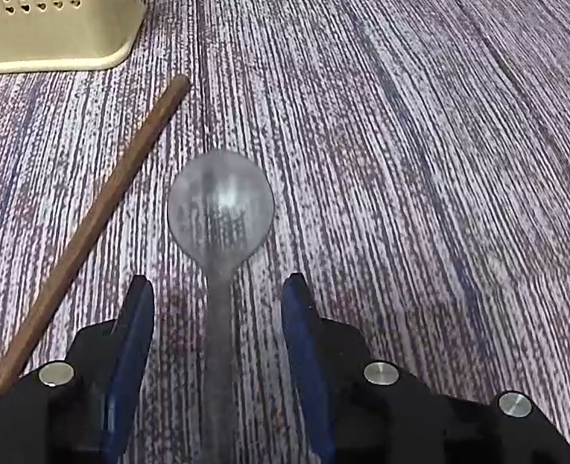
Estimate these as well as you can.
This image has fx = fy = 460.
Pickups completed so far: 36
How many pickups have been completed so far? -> 36 pickups have been completed so far.
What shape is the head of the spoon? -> Round, slightly oval
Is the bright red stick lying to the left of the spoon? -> There is a stick to the left of the spoon, but it is brown, not bright red.
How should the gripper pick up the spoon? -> Close the jaws gently on the spoon's handle and lift it slowly.
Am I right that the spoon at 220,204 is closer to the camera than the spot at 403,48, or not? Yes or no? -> yes
